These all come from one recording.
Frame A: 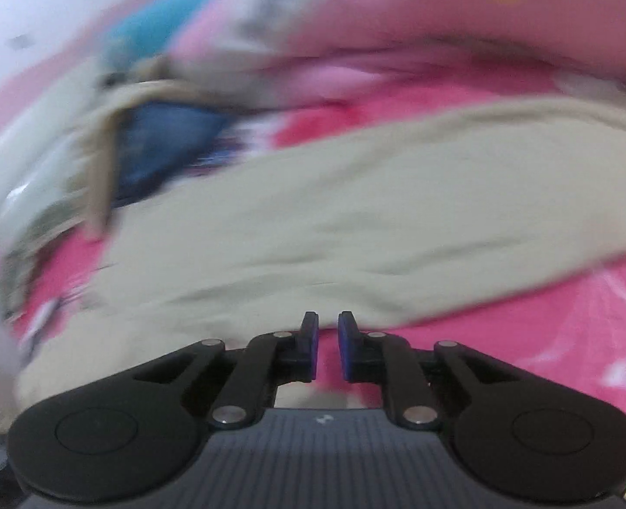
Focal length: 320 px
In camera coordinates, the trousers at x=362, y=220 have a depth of 240 mm.
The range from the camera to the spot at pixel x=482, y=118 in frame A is 255 mm.
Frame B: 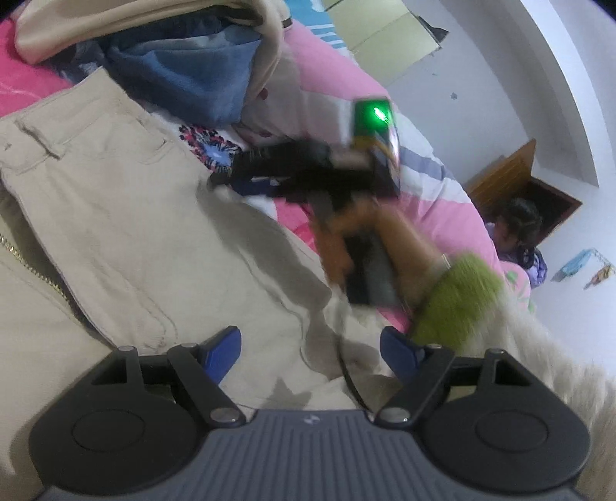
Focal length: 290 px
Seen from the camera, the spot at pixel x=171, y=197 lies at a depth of 183 mm.
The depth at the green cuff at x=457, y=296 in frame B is 171 mm.
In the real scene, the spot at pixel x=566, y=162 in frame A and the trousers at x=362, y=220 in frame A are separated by 172 mm, point to point.
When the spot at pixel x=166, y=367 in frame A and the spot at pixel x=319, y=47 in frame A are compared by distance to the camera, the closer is the spot at pixel x=166, y=367 in frame A.
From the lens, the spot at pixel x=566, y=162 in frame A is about 185 mm away.
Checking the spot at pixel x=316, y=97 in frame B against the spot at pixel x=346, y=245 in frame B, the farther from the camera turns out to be the spot at pixel x=316, y=97 in frame B.
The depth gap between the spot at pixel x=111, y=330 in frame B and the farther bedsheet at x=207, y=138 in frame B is 236 mm.
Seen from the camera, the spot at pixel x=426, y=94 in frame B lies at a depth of 1936 mm.
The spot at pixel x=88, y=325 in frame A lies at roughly 329 mm from the camera.
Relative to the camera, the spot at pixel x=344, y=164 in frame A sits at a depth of 296 mm.
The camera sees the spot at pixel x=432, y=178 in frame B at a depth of 448 mm.
